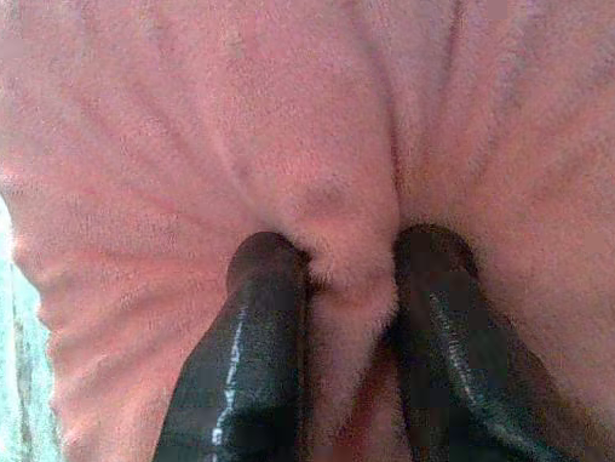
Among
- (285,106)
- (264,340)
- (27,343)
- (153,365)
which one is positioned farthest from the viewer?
(27,343)

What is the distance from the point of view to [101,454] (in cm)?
11.1

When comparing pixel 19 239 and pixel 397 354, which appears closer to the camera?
pixel 397 354

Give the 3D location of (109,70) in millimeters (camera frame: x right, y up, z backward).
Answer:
(-42, 34, -106)

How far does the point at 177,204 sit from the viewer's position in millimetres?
109

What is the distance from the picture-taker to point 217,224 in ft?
0.343

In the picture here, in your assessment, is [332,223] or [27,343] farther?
[27,343]

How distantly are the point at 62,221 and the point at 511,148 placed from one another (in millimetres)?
101

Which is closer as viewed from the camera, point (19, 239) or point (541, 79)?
point (541, 79)

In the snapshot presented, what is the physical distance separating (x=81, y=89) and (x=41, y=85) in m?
0.011

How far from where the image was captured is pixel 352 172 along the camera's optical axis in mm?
84

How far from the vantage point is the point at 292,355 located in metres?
0.064

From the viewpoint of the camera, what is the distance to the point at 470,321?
6.5cm

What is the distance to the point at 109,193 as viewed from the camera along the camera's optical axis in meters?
0.114

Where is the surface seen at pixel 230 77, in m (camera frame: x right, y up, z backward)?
(-0.014, 0.028, -0.089)

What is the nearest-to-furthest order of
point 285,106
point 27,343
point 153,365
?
point 285,106
point 153,365
point 27,343

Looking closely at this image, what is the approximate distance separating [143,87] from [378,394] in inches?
3.01

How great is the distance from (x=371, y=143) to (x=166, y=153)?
0.046 meters

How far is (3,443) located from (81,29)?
78.7 cm

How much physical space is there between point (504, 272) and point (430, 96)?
3.4 centimetres

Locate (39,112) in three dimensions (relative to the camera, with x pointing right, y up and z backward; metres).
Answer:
(-0.062, 0.028, -0.115)

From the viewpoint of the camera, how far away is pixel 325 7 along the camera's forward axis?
0.082 meters

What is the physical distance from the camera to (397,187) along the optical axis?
8.9cm
